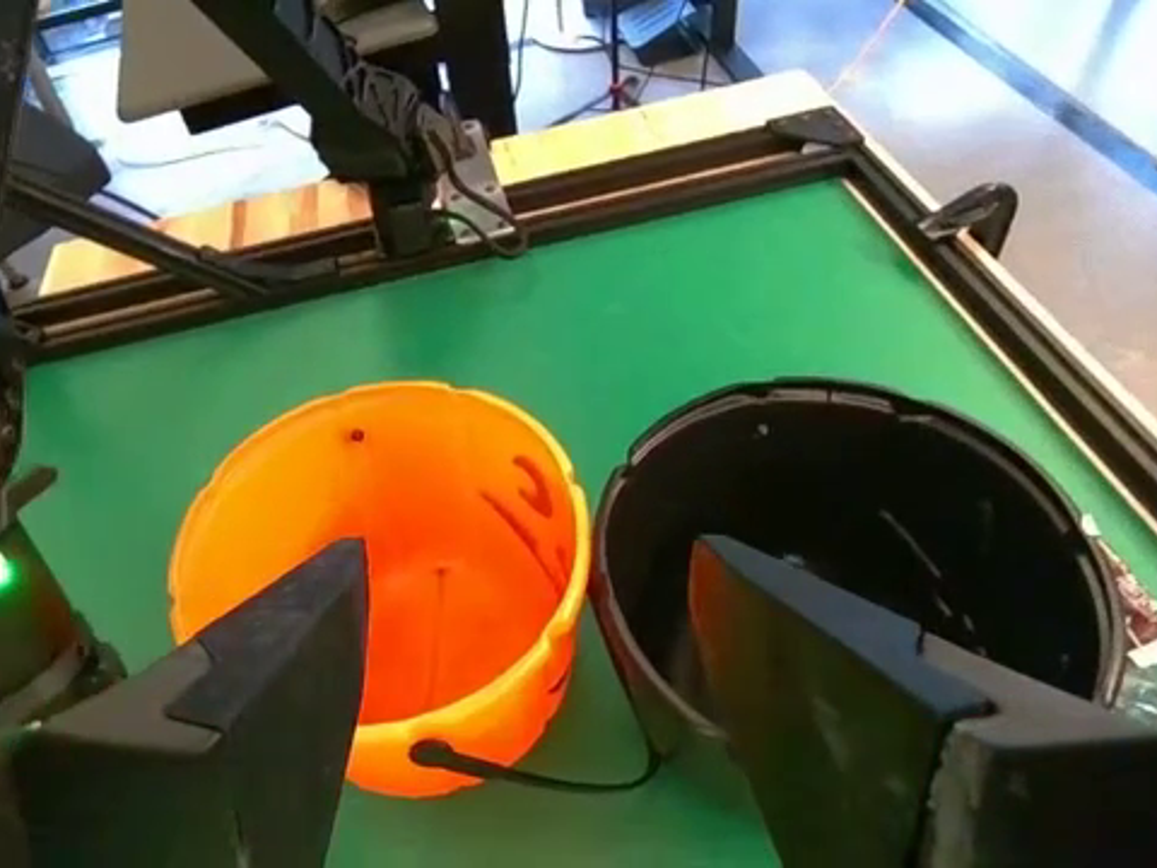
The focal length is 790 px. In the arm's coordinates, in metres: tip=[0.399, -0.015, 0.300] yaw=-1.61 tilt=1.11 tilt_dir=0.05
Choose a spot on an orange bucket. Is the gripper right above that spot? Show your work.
Orange bucket: pixel (386, 579)
Spot straight below the gripper: below the picture
Error right in the picture ≈ -0.105 m
Error up in the picture ≈ 0.183 m
Picture right, in the arm's axes = (cos(yaw), sin(yaw)) = (cos(-1.61), sin(-1.61)) = (-0.039, -0.999)
Picture up, in the arm's axes = (-sin(yaw), cos(yaw)) = (0.999, -0.039)
Move = error right · picture right + error up · picture up = -0.105 · (-0.039, -0.999) + 0.183 · (0.999, -0.039) = (0.187, 0.098) m
Target = tip + move = (0.399, -0.015) + (0.187, 0.098) = (0.586, 0.083) m
Length of the move = √(0.187² + 0.098²) = 0.211 m
Lined up (within 0.02 m)? 0.211 ≥ 0.02, so no
